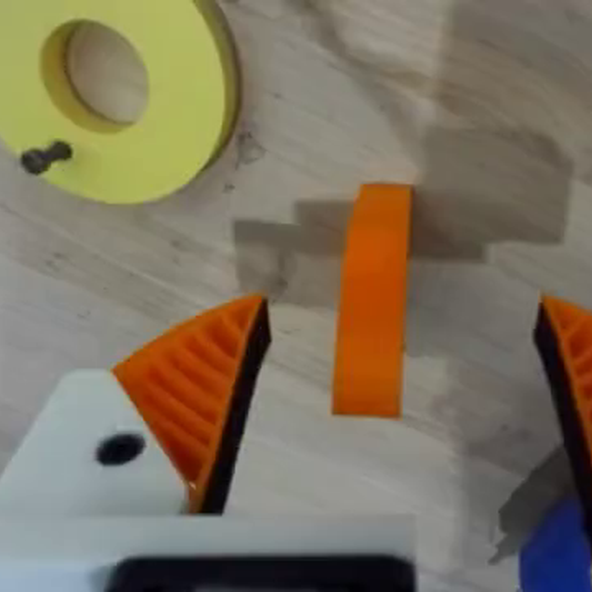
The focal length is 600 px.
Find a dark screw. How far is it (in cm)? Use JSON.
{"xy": [41, 160], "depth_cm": 20.4}
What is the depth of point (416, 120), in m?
0.222
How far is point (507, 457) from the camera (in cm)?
29.4
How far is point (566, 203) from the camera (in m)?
0.233
